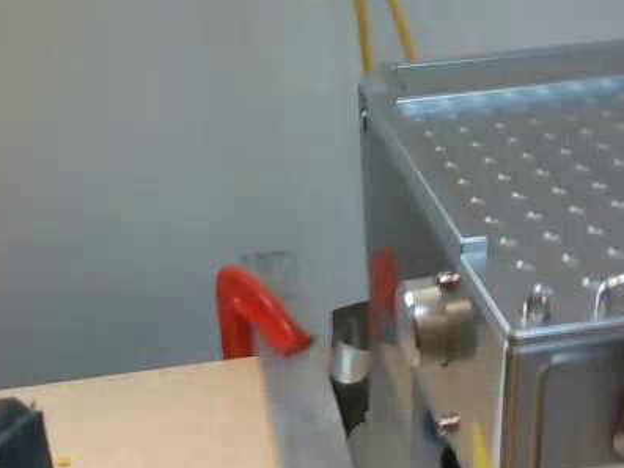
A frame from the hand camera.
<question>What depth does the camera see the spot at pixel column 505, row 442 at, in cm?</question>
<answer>32.5 cm.</answer>
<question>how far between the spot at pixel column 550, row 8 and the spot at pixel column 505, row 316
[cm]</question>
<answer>96.8 cm.</answer>
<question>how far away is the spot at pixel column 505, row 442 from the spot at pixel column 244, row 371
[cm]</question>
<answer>52.4 cm.</answer>
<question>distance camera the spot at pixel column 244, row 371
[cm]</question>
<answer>83.1 cm.</answer>
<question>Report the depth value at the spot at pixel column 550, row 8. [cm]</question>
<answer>120.0 cm.</answer>
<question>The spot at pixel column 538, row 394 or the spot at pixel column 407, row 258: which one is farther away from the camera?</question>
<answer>The spot at pixel column 407, row 258.</answer>
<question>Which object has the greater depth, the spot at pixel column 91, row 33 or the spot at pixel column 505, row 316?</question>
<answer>The spot at pixel column 91, row 33.</answer>
